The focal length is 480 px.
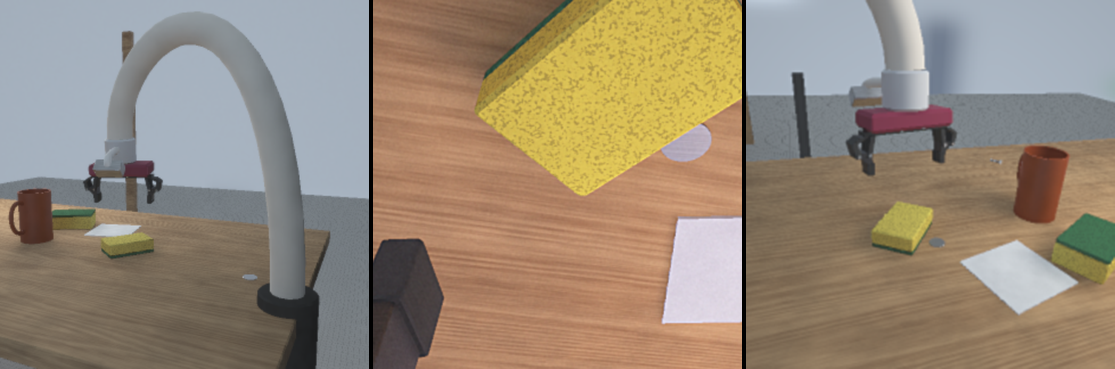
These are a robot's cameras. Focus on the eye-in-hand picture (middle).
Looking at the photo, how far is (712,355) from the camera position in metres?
0.370

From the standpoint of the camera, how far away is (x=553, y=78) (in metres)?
0.173

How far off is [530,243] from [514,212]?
0.027m

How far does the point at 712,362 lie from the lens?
1.240 ft

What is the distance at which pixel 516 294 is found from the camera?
1.050 ft

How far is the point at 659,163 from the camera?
0.235 meters

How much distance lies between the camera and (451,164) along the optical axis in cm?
24.3

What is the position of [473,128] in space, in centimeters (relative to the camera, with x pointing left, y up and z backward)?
(3.8, 2.6, -22.7)

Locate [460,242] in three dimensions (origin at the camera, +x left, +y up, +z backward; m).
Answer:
(0.055, -0.033, -0.285)

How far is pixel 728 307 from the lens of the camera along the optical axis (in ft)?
1.042

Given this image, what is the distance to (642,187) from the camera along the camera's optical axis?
9.73 inches

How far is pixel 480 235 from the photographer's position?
28.0cm

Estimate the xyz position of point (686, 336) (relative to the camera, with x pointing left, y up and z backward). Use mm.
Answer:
(-96, -113, -351)
